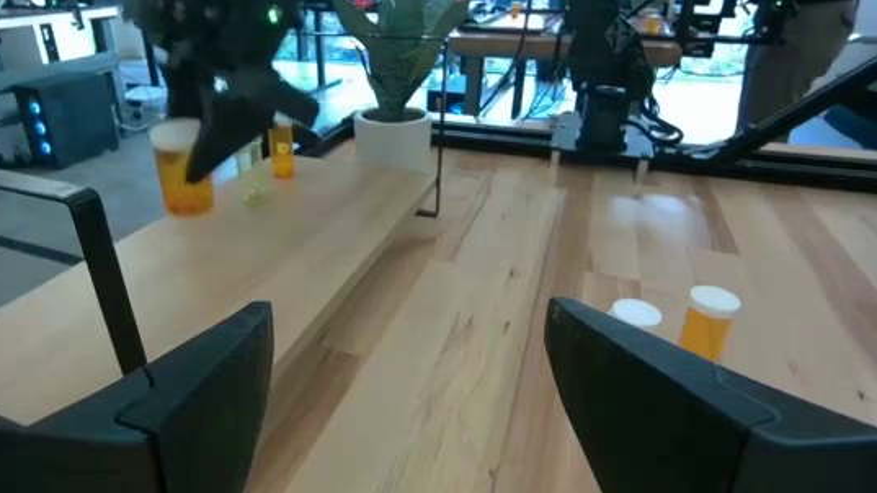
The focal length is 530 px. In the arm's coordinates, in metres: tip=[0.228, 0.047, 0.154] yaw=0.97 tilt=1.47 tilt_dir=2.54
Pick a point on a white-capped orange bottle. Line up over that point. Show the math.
White-capped orange bottle: pixel (182, 167)
Spot straight below the gripper: below the picture
Error right in the picture ≈ -0.147 m
Error up in the picture ≈ 0.286 m
Picture right, in the arm's axes = (cos(yaw), sin(yaw)) = (cos(0.97), sin(0.97)) = (0.565, 0.825)
Picture up, in the arm's axes = (-sin(yaw), cos(yaw)) = (-0.825, 0.565)
Move = error right × picture right + error up × picture up = -0.147 × (0.565, 0.825) + 0.286 × (-0.825, 0.565) = (-0.319, 0.040) m
Goal = tip + move = (0.228, 0.047) + (-0.319, 0.040) = (-0.091, 0.087) m
Length of the move = √((-0.319)² + 0.040²) = 0.321 m
Lined up before the move (within 0.02 m)? 0.321 ≥ 0.02, so no
